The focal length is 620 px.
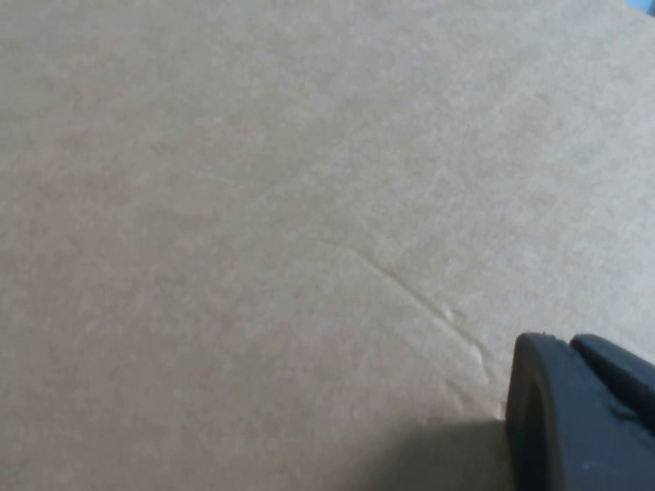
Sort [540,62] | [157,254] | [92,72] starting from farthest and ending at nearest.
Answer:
[540,62], [92,72], [157,254]

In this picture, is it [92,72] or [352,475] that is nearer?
[352,475]

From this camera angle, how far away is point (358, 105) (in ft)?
0.574

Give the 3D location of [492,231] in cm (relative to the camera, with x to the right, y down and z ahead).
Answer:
(4.2, -0.5, 15.2)

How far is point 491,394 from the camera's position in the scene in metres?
0.124

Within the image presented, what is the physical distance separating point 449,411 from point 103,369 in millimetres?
66

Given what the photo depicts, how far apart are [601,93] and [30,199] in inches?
6.49

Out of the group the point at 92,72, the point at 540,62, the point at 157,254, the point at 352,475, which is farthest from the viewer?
the point at 540,62

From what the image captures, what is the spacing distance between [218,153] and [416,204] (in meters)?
0.051

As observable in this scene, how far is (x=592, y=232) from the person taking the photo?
0.511 ft

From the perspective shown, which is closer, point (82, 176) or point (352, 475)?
point (352, 475)

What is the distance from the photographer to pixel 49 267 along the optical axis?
0.129 metres

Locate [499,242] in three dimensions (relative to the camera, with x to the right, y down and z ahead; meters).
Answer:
(0.043, -0.003, 0.150)

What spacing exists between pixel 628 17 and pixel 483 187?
115 millimetres

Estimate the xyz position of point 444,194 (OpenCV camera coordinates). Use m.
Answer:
(0.031, -0.015, 0.158)

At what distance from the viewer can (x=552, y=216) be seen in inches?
6.21

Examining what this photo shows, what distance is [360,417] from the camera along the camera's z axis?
4.60 inches

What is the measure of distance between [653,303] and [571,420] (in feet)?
0.241

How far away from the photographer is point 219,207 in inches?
5.73

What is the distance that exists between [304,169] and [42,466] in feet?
0.290

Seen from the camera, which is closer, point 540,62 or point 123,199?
point 123,199

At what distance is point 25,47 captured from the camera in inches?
6.79

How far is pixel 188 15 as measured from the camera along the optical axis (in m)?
0.191
